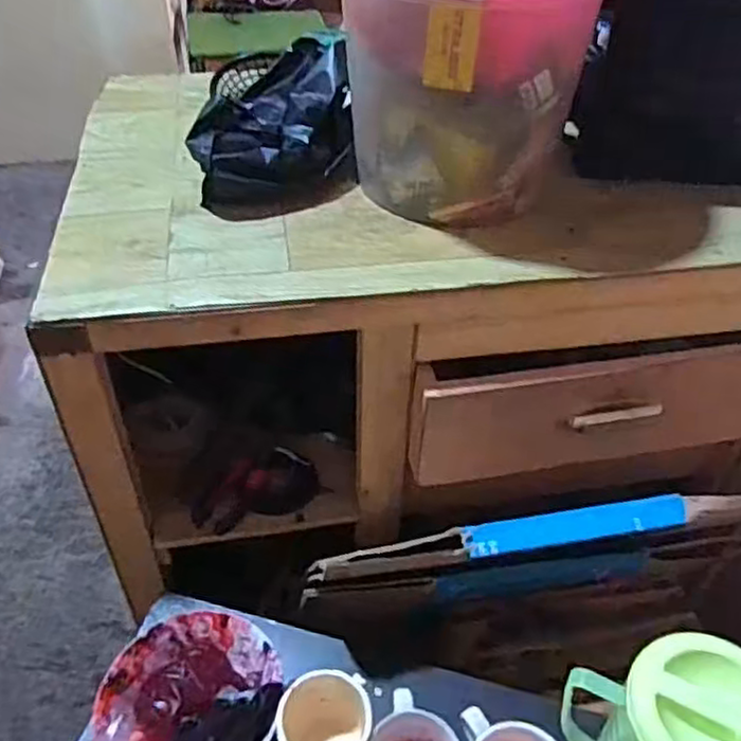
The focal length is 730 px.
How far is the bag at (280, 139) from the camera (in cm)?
78.0
